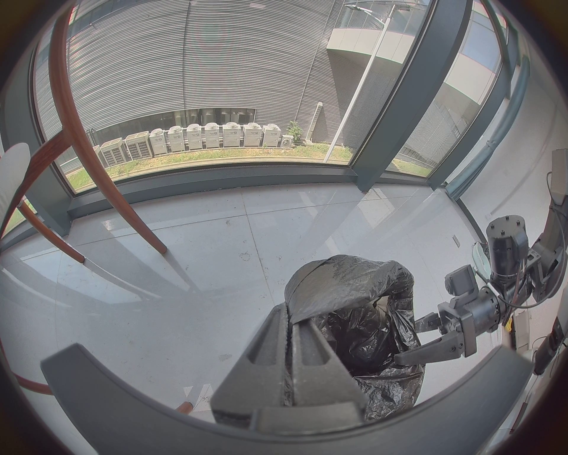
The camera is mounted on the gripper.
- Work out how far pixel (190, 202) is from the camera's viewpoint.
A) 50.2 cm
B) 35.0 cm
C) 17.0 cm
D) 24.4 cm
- A
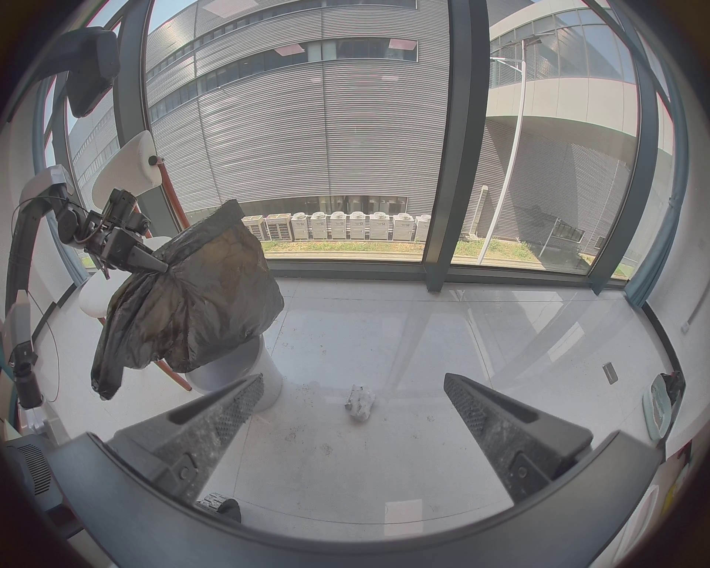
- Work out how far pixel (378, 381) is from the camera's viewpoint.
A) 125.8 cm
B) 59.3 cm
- B
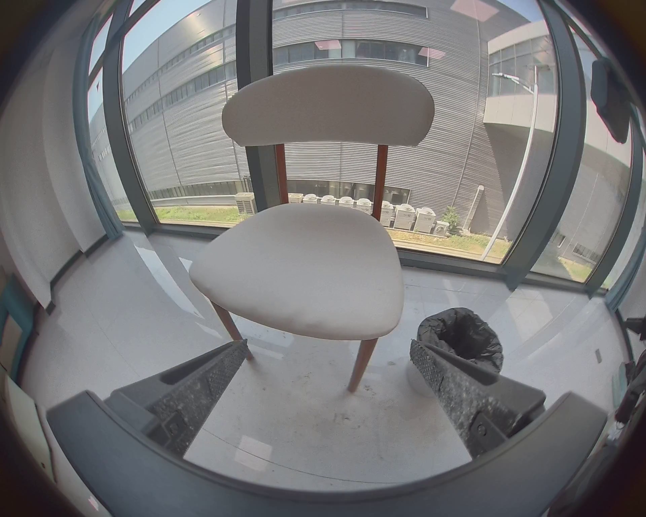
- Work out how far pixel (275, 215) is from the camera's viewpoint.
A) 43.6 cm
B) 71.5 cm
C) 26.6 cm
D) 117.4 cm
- A
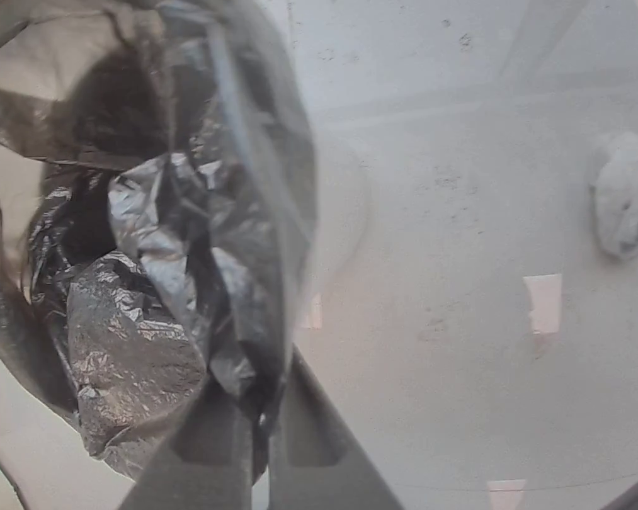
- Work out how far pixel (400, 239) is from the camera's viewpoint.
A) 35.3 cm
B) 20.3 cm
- A
